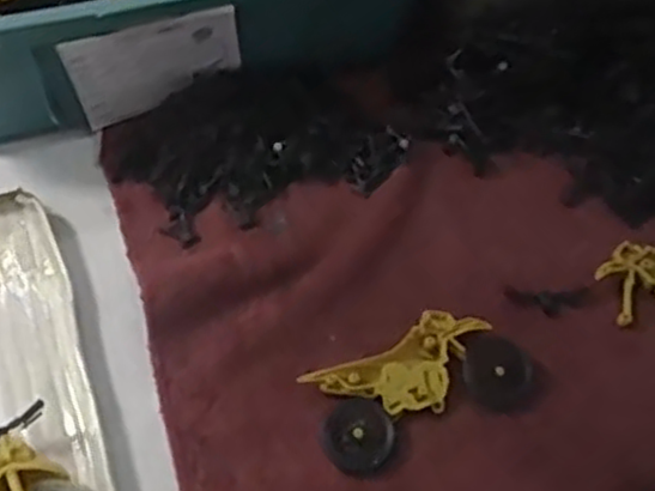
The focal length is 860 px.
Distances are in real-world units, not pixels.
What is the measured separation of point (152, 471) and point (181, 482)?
17 millimetres

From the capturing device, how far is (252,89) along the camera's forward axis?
56.7cm

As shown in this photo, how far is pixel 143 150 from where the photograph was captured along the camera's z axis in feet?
1.786

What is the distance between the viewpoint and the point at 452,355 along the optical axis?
0.471m

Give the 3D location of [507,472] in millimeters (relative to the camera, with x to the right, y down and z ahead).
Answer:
(93, 117, 441)

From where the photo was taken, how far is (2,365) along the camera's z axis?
464 mm

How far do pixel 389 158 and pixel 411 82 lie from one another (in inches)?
2.79

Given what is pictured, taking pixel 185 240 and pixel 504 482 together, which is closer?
pixel 504 482

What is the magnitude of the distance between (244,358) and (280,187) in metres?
0.124

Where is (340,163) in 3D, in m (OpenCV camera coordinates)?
(0.009, -0.053, 0.555)

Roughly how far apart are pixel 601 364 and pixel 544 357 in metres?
0.033

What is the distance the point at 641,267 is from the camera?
506 mm

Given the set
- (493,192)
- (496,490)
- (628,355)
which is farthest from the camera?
(493,192)

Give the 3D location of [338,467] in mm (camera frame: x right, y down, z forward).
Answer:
(5, 112, 437)

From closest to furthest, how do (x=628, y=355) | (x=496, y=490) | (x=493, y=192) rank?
(x=496, y=490) → (x=628, y=355) → (x=493, y=192)

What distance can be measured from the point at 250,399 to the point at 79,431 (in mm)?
87

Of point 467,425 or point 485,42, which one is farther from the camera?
point 485,42

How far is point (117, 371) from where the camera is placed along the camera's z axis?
474 mm

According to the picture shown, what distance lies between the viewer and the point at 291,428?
1.478 ft

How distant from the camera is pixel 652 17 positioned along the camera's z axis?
0.580 metres

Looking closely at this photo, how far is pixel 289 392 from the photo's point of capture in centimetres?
46.1

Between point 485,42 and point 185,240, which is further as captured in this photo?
point 485,42

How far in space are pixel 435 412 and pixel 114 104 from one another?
0.936 ft
